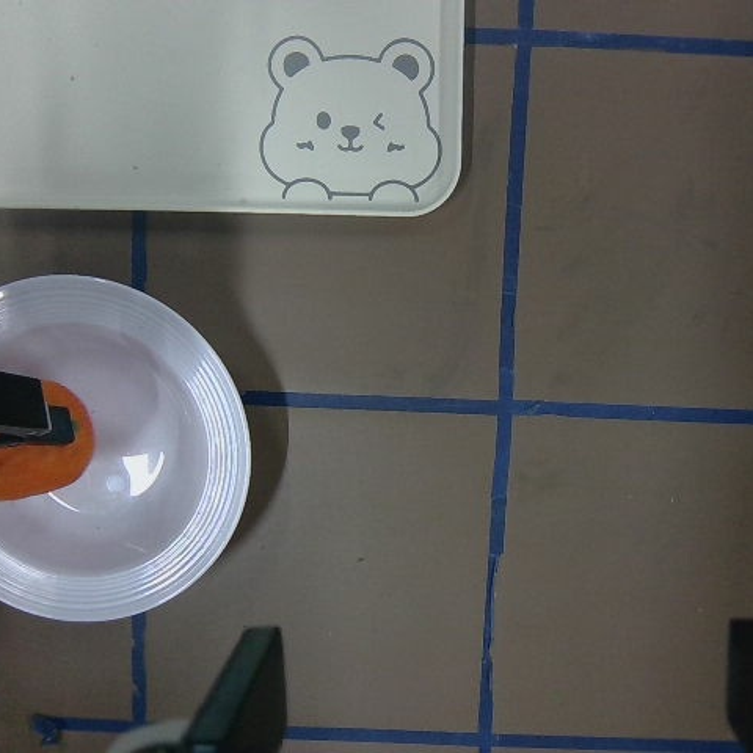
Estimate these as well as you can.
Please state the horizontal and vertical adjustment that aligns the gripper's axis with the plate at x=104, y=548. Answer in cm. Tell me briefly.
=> You'd move 24.1 centimetres to the left and 9.2 centimetres down.
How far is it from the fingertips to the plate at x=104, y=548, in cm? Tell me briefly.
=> I'd put it at 40.9 centimetres.
